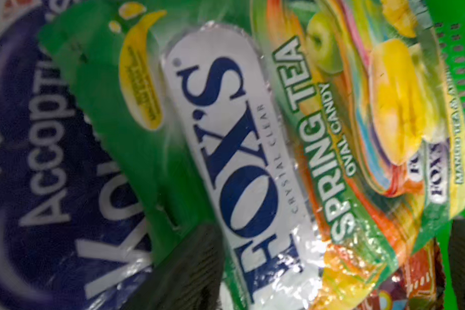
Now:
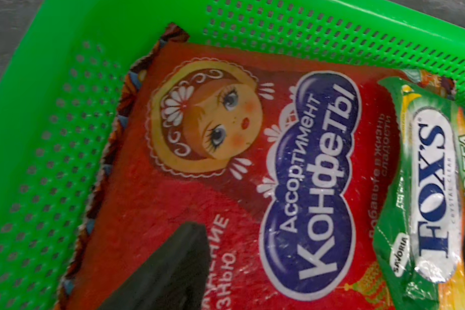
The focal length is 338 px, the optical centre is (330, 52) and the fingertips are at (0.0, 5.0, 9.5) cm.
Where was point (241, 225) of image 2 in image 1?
out of view
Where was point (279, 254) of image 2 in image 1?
[26, 272]
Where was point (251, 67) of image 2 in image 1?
out of view
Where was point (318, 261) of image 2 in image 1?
[131, 253]
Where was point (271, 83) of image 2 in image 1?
out of view
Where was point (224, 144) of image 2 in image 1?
out of view
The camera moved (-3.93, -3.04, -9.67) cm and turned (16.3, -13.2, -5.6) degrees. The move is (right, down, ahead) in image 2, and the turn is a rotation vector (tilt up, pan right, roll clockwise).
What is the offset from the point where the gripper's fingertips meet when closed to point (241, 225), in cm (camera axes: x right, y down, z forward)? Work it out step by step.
Match in image 1: out of view, so can't triangulate
Estimated depth ≈ 18.4 cm
Right of the camera ≈ -4.8 cm
Down from the camera ≈ 8.9 cm
Offset = (right, down, depth) - fingertips = (-4.8, 8.9, 18.4) - (0.0, 5.0, 9.5) = (-4.8, 3.9, 8.9) cm
Between the fingers? no
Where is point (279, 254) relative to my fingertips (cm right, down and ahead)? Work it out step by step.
Match in image 1: (26, 272)
Lens distortion: small
With the camera's turn undone = (26, 272) rotated by (-16.3, 13.2, 5.6) degrees = (72, 348)
Shift in x = 72 - 279 = -207 px
Pixels from centre = 72 - 330 = -258 px
Depth = (focal length * move right - pixels from centre * move ahead) / shift = (338 * (-3.93) - (-258) * (-9.67)) / (-207) = (-1328.34 - 2494.86) / (-207) = -3823.2 / (-207) = 18.5 cm
Right of the camera ≈ -2.8 cm
Down from the camera ≈ 10.4 cm
Offset = (right, down, depth) - fingertips = (-2.8, 10.4, 18.5) - (0.0, 5.0, 9.5) = (-2.8, 5.4, 9.0) cm
Between the fingers? no
